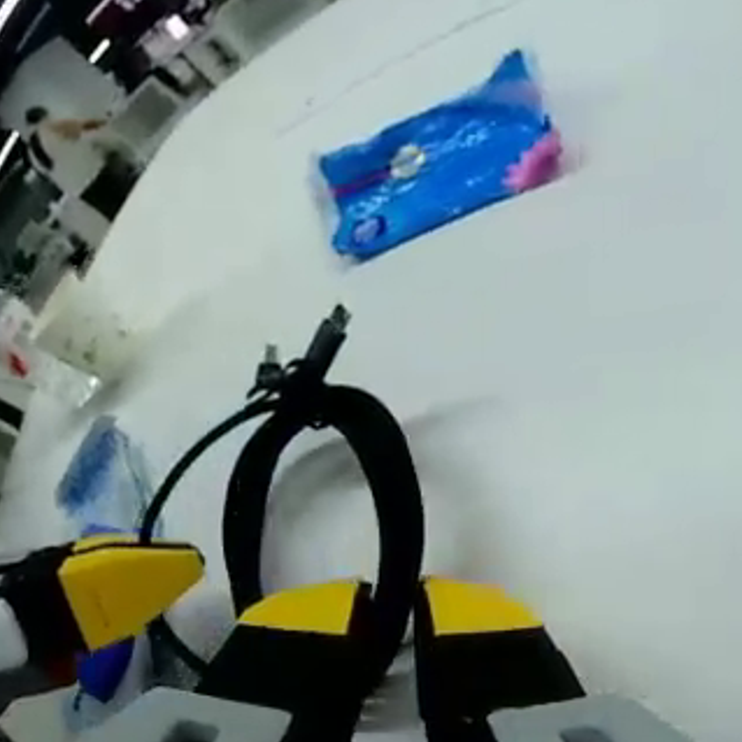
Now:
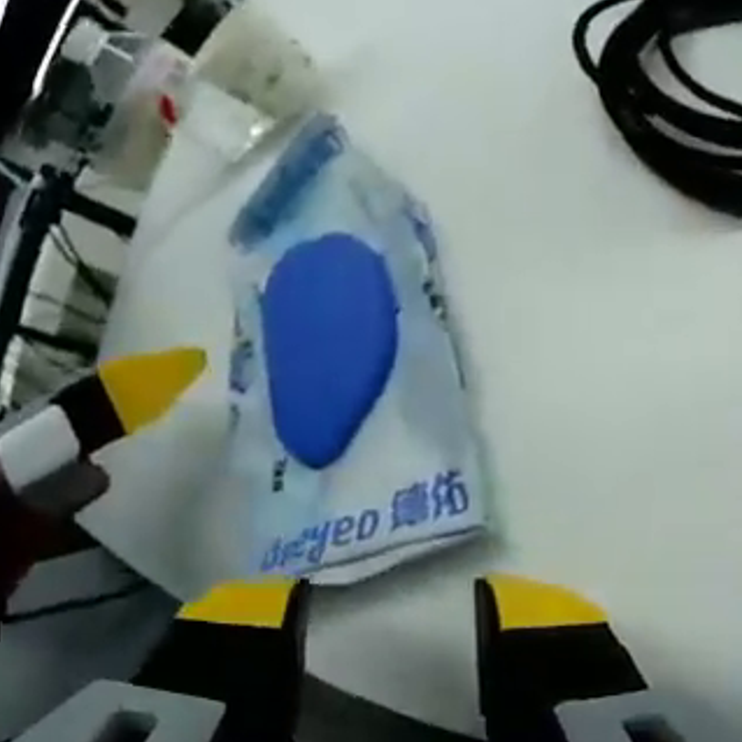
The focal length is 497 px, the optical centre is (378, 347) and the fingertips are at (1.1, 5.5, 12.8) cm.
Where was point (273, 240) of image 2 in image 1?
[83, 512]
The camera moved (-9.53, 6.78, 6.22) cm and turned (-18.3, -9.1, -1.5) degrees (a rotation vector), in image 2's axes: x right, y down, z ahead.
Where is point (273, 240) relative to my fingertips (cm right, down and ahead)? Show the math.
In image 1: (83, 512)
Lens distortion: too large to triangulate
Depth by eye: about 26.4 cm
Right of the camera: about -5.8 cm
Down from the camera: about -5.9 cm
From the fingertips = (right, down, depth) - fingertips = (-5.8, -5.9, 26.4) - (1.1, 5.5, 12.8) = (-6.9, -11.4, 13.6) cm
Between the fingers? no
